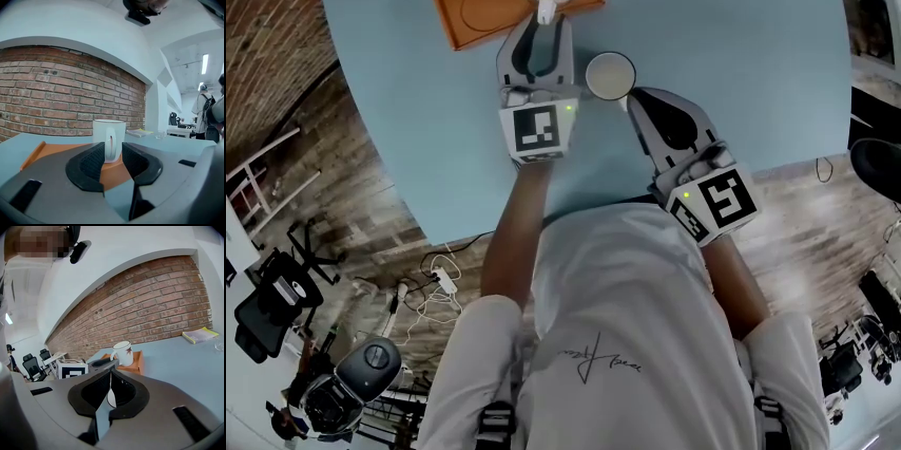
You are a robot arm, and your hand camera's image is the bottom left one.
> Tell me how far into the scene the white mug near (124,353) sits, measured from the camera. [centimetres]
About 24.3 cm.
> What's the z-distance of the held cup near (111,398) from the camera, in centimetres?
About 20.4 cm.
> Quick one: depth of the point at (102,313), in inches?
About 26.6 in.
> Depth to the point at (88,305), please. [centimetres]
About 72.0 cm.
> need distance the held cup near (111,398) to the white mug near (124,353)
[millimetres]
About 185 mm.
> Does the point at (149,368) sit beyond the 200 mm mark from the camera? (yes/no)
Yes.
